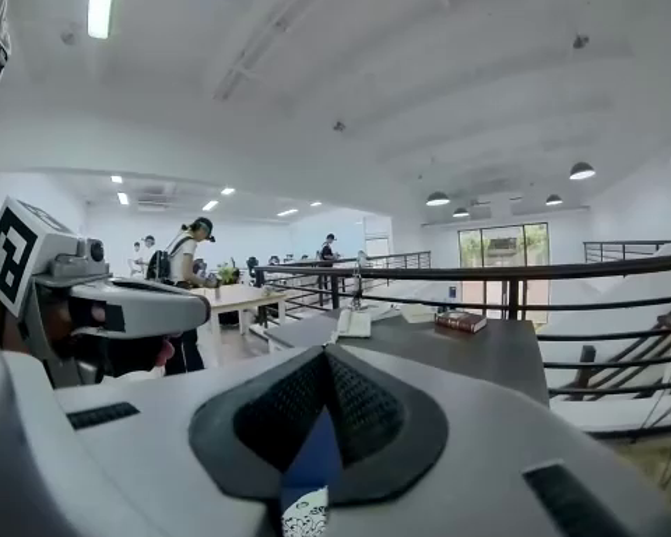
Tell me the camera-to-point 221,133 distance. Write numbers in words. Two hundred forty centimetres
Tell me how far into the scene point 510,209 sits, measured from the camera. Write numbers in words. Five hundred thirty centimetres
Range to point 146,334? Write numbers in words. Twelve centimetres
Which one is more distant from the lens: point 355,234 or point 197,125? Point 355,234
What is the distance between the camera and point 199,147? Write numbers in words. Two hundred twenty-four centimetres
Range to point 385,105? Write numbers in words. Three hundred four centimetres
